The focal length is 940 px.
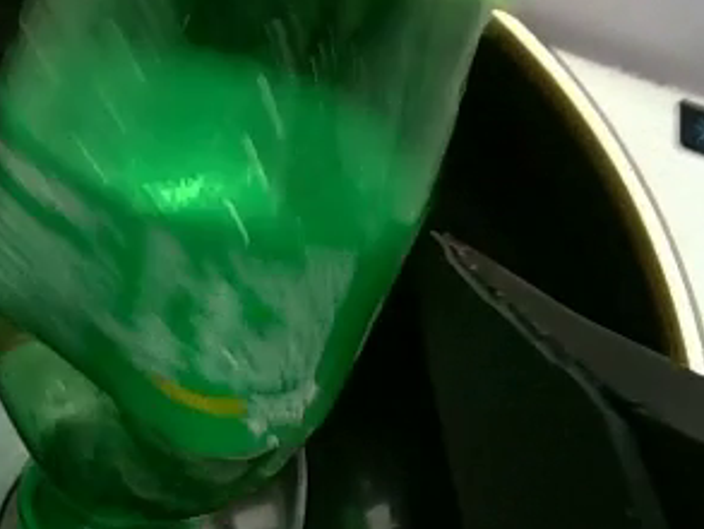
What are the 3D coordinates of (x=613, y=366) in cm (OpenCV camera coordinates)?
(2.5, 1.0, 9.9)

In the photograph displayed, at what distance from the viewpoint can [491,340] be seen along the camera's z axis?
12.3cm

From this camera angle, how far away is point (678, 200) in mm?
572

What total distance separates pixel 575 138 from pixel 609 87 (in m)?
0.38

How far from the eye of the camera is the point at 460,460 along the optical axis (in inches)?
5.42

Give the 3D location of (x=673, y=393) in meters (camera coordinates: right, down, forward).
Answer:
(0.029, 0.011, 0.094)

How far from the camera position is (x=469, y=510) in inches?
5.24

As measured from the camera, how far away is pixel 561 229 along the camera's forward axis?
0.772ft

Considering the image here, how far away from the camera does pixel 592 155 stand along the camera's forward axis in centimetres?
22.3

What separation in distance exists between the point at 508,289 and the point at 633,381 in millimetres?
30

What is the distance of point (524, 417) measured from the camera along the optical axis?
4.40 inches

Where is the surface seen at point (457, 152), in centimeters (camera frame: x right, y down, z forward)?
(2.7, -2.9, 25.0)

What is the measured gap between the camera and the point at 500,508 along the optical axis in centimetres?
12.1

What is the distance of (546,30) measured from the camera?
22.52 inches
